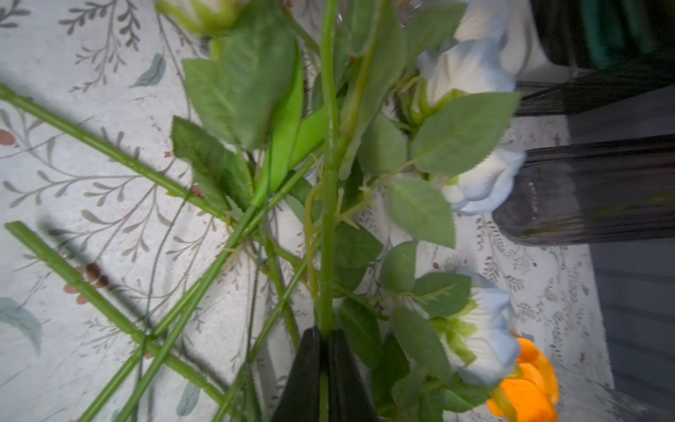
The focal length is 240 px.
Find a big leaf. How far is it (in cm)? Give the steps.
Position in the image: (458, 136)
Edge pixels: (446, 104), (487, 155)
Apparent size = √((487 − 446)² + (155 − 104)²) = 65 px
Physical size ≈ 3.8 cm
Distance = focal length × physical size / apparent size = 240 × 3.8 / 65 = 14.0 cm
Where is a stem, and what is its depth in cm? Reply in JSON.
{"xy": [85, 135], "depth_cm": 12.4}
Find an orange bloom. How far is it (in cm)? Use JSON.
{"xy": [533, 393], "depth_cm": 19.8}
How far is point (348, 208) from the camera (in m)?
0.17
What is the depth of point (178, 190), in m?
0.14
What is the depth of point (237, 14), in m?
0.11
